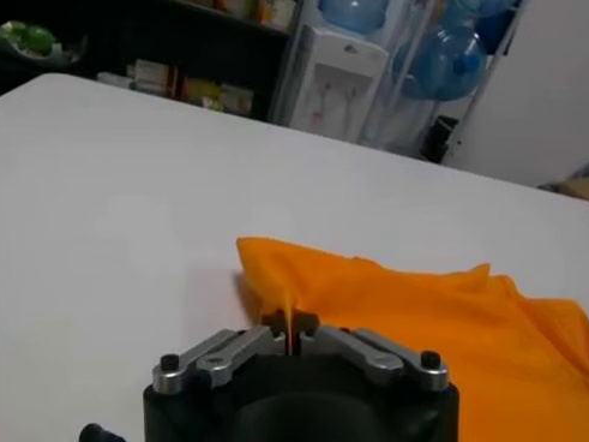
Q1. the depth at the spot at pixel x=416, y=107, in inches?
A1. 79.5

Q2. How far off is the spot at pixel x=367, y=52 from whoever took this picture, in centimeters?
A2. 148.2

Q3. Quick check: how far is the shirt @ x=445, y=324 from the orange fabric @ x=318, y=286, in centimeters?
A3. 10.4

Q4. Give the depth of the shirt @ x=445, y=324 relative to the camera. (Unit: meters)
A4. 0.298

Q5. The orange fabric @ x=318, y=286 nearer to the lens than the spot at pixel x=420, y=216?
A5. yes

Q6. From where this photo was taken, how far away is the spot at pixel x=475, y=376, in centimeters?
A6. 27.2

